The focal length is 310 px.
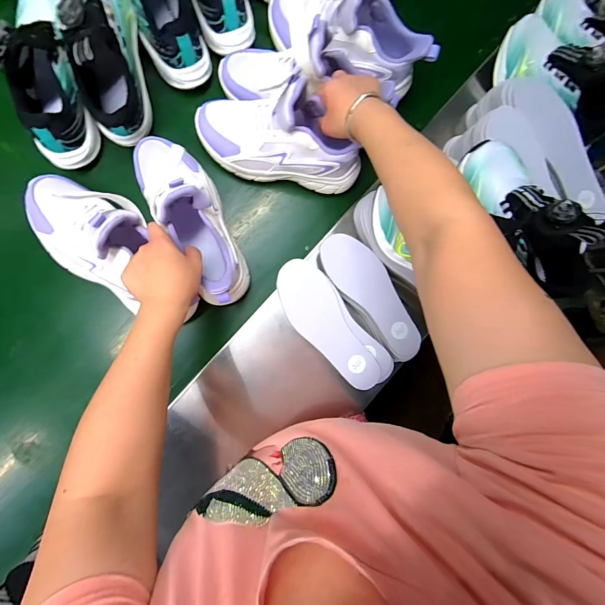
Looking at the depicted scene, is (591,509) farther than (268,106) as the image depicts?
No

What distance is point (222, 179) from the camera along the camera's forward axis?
481 mm

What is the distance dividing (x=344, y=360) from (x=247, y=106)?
0.380 m

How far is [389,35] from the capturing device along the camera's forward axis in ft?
1.445

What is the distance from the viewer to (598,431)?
149 millimetres

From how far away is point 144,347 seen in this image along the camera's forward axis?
29.4cm

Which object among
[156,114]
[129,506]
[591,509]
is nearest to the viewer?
[591,509]

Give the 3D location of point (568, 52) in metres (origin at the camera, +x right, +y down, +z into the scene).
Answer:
(0.390, -0.369, 0.455)

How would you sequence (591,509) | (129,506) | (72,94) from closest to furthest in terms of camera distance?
(591,509) → (129,506) → (72,94)

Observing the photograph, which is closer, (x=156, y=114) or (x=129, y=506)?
(x=129, y=506)

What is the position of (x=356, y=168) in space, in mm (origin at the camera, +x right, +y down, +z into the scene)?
(81, -204, 464)

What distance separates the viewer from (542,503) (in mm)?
141

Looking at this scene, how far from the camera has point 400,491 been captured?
0.191 metres

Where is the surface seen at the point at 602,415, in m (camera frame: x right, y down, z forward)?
(0.146, 0.055, 0.153)

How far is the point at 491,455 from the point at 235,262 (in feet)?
1.119

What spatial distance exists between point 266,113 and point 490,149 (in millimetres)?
286

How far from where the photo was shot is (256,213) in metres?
0.492

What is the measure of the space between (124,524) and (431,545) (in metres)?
0.216

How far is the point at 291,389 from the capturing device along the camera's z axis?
565 millimetres

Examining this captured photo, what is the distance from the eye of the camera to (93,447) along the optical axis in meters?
0.251

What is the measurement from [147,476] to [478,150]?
0.492 meters

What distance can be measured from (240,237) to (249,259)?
0.123ft

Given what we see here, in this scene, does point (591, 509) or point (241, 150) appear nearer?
point (591, 509)
